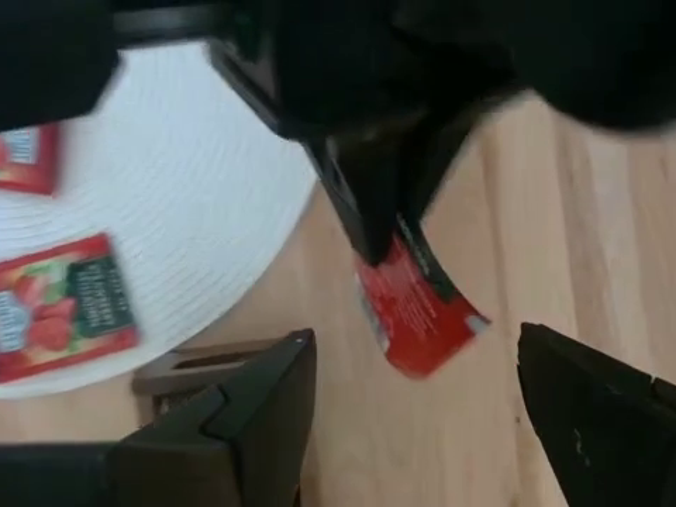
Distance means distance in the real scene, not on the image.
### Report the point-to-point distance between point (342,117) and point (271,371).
approximately 5.1 centimeters

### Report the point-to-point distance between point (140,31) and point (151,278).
approximately 20.8 centimeters

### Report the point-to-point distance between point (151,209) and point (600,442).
approximately 25.0 centimeters

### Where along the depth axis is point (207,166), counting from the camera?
approximately 26.6 centimeters

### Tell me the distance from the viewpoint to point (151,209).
approximately 26.5 centimeters

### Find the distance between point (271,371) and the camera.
approximately 8.1 centimeters

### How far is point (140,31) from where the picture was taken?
approximately 7.7 centimeters

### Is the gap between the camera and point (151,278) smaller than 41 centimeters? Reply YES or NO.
YES

